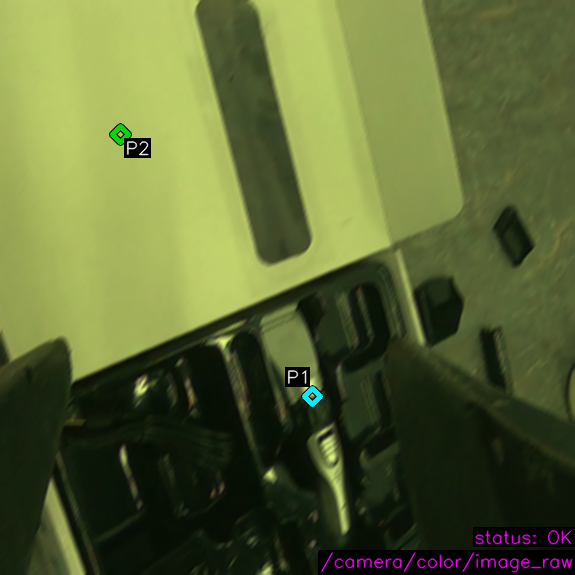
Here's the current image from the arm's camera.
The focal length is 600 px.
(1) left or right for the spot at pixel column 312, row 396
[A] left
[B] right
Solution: B
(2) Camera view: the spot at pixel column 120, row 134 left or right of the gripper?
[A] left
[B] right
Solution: A
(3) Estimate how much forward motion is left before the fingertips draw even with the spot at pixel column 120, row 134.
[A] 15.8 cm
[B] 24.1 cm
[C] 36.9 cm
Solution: A
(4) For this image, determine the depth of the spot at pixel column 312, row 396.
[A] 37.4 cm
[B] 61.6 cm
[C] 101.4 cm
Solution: A
